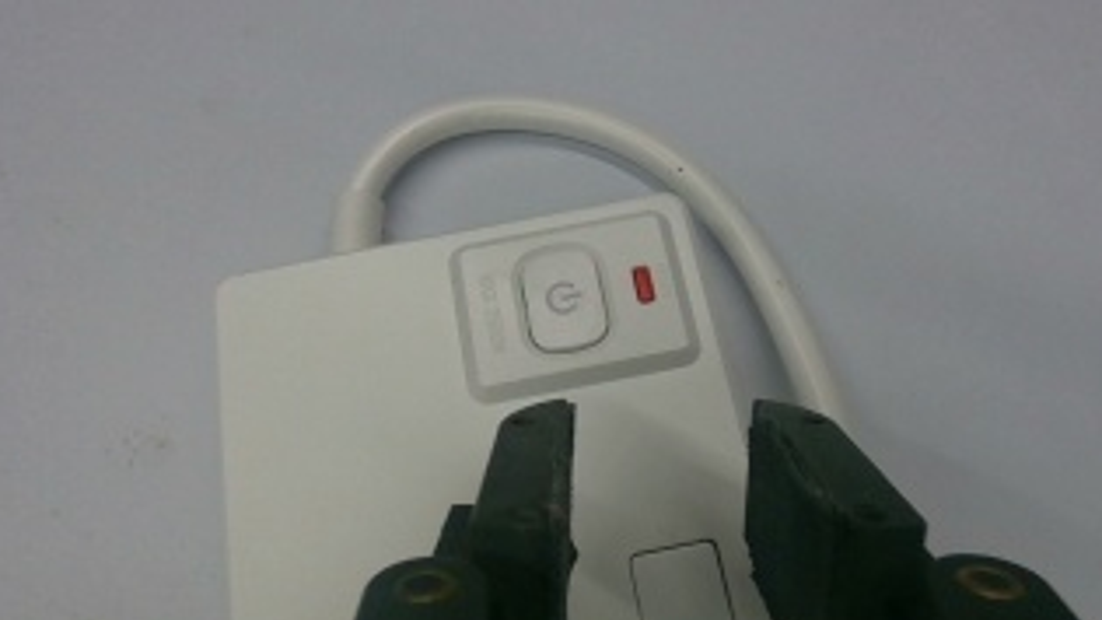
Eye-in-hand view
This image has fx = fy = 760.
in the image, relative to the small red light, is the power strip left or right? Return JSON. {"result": "left"}
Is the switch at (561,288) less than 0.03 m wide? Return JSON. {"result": true}
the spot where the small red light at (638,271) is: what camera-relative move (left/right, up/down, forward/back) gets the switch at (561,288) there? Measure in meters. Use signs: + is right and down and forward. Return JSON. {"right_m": 0.013, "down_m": -0.003, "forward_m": 0.001}
